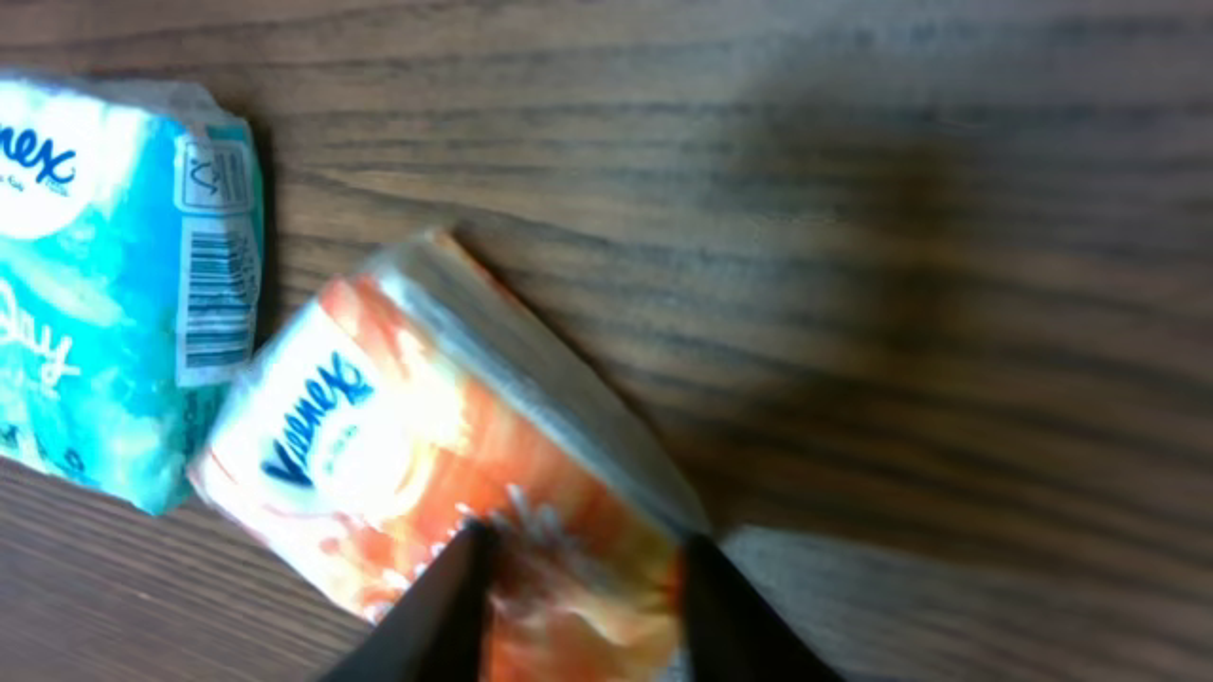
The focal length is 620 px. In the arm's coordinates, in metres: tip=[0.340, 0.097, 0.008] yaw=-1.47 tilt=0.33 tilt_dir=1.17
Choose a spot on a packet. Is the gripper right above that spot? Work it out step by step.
Packet: at (419, 417)
Going straight down, the gripper lands at: (600, 562)
Offset right in the image ≈ -0.028 m
Offset up in the image ≈ 0.022 m
Image right, in the arm's axes = (cos(yaw), sin(yaw)) = (cos(-1.47), sin(-1.47)) = (0.101, -0.995)
Image up, in the arm's axes = (-sin(yaw), cos(yaw)) = (0.995, 0.101)
Move = offset right × image right + offset up × image up = -0.028 × (0.101, -0.995) + 0.022 × (0.995, 0.101) = (0.019, 0.030) m
New position = tip + move = (0.340, 0.097) + (0.019, 0.030) = (0.359, 0.127) m
Length of the move = √(0.019² + 0.030²) = 0.036 m
Lined up (within 0.02 m)? 0.036 ≥ 0.02, so no
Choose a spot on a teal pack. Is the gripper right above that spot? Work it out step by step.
Teal pack: at (133, 211)
Going straight down, the gripper lands at: (600, 562)
Offset right in the image ≈ -0.075 m
Offset up in the image ≈ 0.053 m
Image right, in the arm's axes = (cos(yaw), sin(yaw)) = (cos(-1.47), sin(-1.47)) = (0.101, -0.995)
Image up, in the arm's axes = (-sin(yaw), cos(yaw)) = (0.995, 0.101)
Move = offset right × image right + offset up × image up = -0.075 × (0.101, -0.995) + 0.053 × (0.995, 0.101) = (0.045, 0.080) m
New position = tip + move = (0.340, 0.097) + (0.045, 0.080) = (0.385, 0.177) m
Length of the move = √(0.045² + 0.080²) = 0.092 m
Lined up (within 0.02 m)? 0.092 ≥ 0.02, so no
